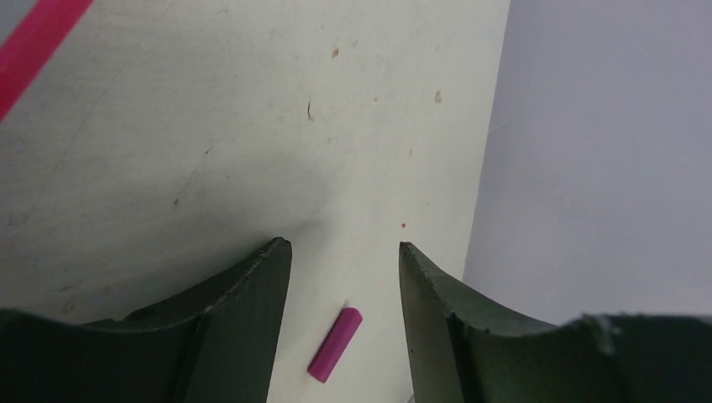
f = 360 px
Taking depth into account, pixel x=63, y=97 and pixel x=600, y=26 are 0.47 m apart.
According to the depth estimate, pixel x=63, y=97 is 0.08 m from the camera.
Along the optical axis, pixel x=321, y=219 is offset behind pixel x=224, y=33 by 0.06 m.
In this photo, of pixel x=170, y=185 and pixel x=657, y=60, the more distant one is pixel x=657, y=60.
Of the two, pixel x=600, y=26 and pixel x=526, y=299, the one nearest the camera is pixel x=600, y=26.
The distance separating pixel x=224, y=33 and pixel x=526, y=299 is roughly 0.51 m.
